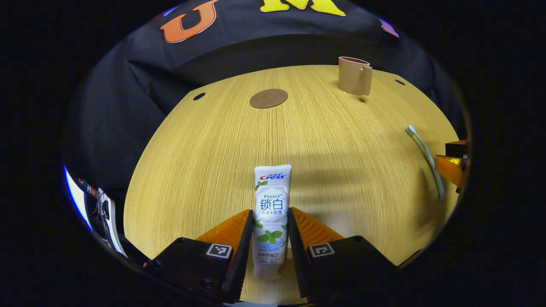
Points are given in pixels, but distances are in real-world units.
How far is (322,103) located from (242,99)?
185 millimetres

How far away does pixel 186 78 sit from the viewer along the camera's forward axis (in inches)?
19.83

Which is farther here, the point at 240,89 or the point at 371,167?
the point at 240,89

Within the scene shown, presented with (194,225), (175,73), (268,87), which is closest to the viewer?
(194,225)

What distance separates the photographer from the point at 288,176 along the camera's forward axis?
0.158 metres

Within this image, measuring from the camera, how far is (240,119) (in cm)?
25.1

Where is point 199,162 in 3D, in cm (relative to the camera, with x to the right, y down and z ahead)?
(-12.4, 1.4, 20.6)

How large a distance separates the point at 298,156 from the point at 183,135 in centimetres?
26.4

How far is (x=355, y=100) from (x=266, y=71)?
13.55 inches

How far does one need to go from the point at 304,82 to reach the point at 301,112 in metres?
0.151

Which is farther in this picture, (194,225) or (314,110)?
(314,110)

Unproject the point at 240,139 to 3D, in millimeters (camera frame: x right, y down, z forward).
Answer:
(-54, -30, 219)

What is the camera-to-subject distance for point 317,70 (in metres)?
0.357

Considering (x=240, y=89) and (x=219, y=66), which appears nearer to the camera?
(x=240, y=89)

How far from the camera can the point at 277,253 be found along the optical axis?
105 millimetres

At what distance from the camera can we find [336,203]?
0.134 metres

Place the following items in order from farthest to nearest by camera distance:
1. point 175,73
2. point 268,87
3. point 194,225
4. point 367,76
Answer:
point 175,73, point 268,87, point 367,76, point 194,225

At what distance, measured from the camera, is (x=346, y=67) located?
19.3 centimetres

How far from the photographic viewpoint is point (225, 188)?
0.171m

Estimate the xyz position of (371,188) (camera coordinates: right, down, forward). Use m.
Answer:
(0.123, 0.047, 0.132)

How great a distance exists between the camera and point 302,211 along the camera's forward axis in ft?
0.454

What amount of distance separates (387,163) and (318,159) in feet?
0.358

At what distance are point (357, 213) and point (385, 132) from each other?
166 mm
